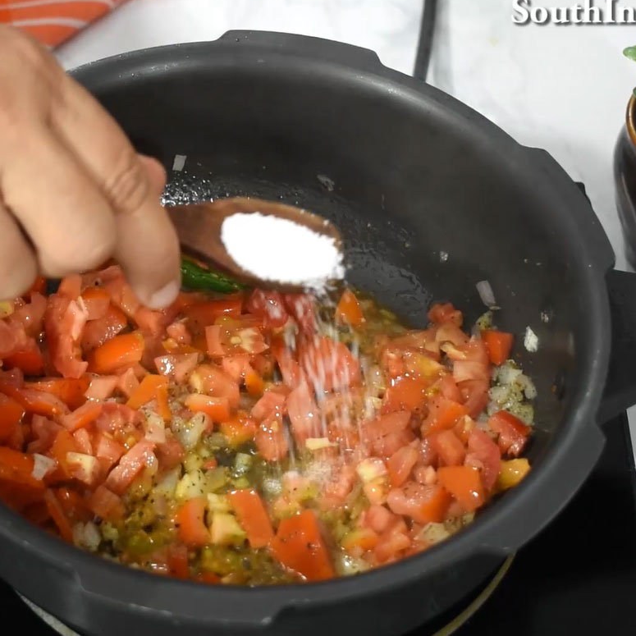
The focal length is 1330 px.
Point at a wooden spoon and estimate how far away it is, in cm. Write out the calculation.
Pixel: (209, 232)
Edge pixels: (176, 230), (340, 238)
Size in the image = √((340 - 176)² + (238 - 230)²) = 164 px
Physical size ≈ 5.8 cm
Distance = focal length × physical size / size in the image = 1330 × 5.8 / 164 = 47.0 cm
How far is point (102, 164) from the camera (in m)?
0.336
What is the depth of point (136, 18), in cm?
58.5
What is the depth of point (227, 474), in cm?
45.6
